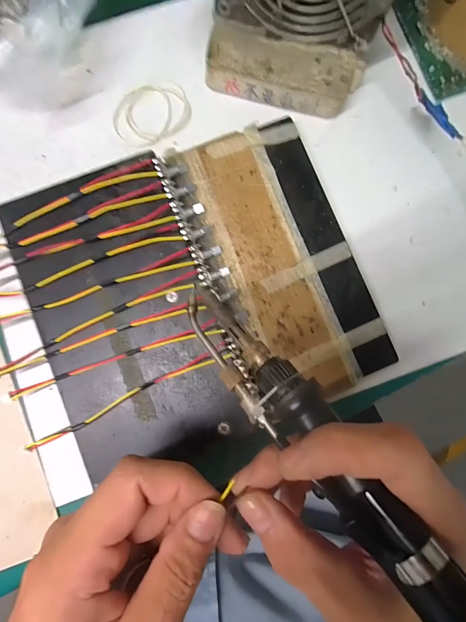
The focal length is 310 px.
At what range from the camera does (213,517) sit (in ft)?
0.451

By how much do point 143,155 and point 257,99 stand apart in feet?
0.352

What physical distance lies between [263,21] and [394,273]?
0.683ft

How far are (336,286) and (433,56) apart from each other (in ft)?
0.710

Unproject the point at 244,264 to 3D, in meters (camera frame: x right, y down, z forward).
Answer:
(0.009, -0.035, 0.232)

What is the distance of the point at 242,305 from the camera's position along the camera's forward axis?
0.228 m

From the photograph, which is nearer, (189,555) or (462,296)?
(189,555)

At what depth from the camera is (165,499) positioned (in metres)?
0.134

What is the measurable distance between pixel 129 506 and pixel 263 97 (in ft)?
0.938

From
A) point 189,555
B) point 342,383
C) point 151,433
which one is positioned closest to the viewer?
point 189,555

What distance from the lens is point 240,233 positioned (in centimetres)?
23.4

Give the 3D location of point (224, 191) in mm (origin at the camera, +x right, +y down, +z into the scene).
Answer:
(-6, -90, 237)

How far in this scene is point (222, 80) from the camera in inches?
9.57

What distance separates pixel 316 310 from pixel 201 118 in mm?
180

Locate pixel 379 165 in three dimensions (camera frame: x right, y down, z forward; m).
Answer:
(0.120, -0.119, 0.256)

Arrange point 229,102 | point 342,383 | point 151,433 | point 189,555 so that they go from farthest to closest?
point 229,102 → point 342,383 → point 151,433 → point 189,555

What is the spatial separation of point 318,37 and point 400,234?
0.520ft

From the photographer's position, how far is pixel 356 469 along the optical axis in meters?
0.109

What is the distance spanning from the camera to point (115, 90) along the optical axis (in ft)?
0.825

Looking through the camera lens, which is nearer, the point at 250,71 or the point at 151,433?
the point at 151,433

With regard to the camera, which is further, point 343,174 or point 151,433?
point 343,174

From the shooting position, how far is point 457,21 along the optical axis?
0.801 feet

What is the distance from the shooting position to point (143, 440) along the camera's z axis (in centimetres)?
20.2
